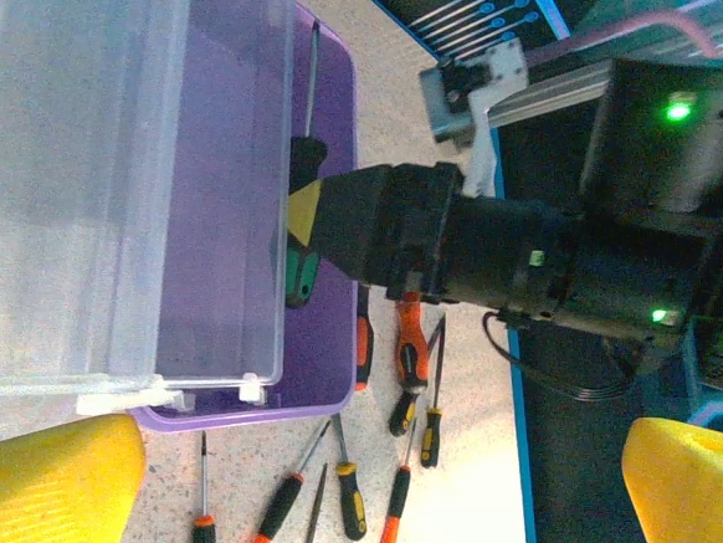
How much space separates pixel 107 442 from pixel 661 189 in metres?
0.19

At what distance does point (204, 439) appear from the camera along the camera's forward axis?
1.000ft

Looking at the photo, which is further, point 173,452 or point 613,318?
point 173,452

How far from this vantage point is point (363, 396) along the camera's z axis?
17.30 inches

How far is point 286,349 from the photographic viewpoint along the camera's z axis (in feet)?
1.16

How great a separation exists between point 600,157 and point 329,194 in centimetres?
12.5

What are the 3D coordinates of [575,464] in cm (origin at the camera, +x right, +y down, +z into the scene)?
(32.9, 29.5, 73.1)

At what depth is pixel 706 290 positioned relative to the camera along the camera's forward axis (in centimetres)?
19.0

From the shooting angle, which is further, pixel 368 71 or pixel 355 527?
pixel 368 71

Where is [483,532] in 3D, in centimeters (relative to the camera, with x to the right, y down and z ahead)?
(15.2, 32.3, 59.5)

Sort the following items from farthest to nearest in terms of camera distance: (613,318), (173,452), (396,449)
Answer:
(396,449)
(173,452)
(613,318)

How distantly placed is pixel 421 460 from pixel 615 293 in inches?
13.73

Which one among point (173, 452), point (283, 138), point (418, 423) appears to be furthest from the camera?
point (418, 423)

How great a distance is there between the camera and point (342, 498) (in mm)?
396

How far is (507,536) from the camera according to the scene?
650 mm

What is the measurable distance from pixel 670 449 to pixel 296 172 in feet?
0.78

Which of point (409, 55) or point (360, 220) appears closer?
point (360, 220)

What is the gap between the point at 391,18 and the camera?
1.884 feet

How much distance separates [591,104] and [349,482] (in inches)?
26.82

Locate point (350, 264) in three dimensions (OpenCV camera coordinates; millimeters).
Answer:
(-5, -4, 235)

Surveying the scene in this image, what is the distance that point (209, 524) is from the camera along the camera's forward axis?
29.2cm

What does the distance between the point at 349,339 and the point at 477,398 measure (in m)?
0.36

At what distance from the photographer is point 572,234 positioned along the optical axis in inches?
8.29
